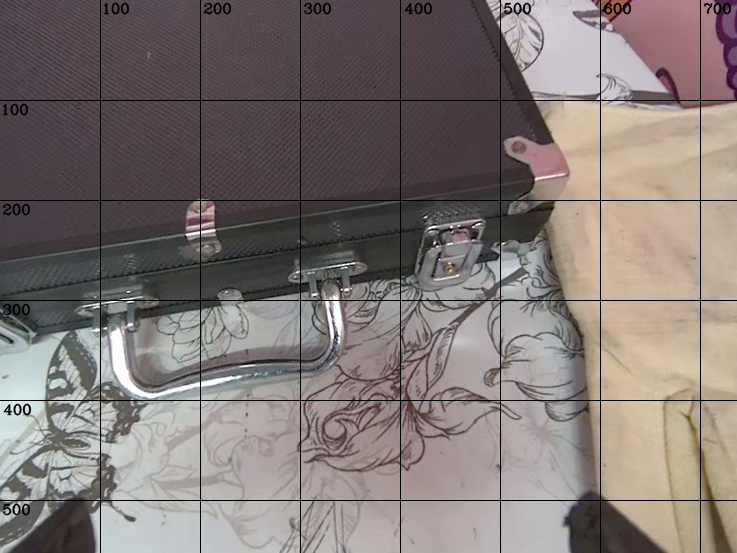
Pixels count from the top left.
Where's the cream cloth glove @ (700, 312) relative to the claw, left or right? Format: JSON {"value": "right"}
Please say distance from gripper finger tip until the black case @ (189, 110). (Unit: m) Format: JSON {"value_m": 0.18}
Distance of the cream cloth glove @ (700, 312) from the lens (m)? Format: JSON {"value_m": 0.20}
